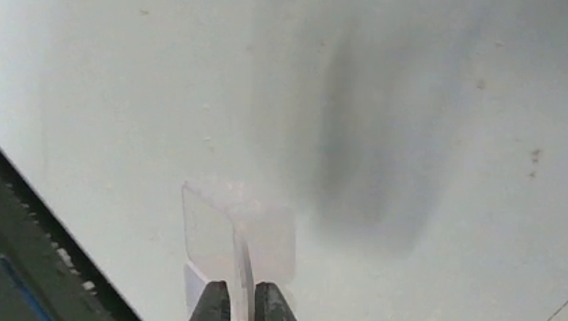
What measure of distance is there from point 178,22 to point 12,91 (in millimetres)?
154

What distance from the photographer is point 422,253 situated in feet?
0.62

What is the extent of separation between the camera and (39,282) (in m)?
0.36

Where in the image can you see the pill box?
[269,240]

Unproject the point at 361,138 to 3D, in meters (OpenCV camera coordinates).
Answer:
(0.025, -0.007, 0.199)

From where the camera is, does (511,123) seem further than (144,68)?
No

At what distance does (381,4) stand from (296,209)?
7.8cm

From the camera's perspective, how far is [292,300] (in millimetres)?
229

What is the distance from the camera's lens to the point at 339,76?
7.89 inches

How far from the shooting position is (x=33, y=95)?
0.33 m

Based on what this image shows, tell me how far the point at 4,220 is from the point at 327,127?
0.878ft

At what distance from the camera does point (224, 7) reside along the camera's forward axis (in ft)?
0.75

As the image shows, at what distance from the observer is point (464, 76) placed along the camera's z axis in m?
0.17

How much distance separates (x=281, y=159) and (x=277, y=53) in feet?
0.13

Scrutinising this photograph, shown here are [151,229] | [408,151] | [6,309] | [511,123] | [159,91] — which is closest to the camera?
[511,123]

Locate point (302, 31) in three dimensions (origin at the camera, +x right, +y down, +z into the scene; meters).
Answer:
(0.006, -0.044, 0.207)

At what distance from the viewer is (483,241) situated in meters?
0.18

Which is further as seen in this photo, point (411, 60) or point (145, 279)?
point (145, 279)
